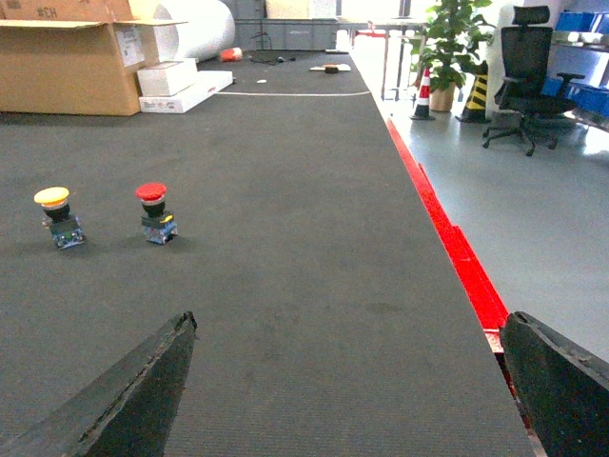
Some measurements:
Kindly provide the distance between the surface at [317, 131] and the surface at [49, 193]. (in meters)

0.680

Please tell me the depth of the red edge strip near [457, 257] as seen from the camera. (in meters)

0.526

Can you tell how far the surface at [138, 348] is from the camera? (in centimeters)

8.3

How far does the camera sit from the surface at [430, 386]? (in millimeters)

342

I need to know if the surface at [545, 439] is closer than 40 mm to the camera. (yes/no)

No.

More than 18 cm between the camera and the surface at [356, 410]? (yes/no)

Yes.

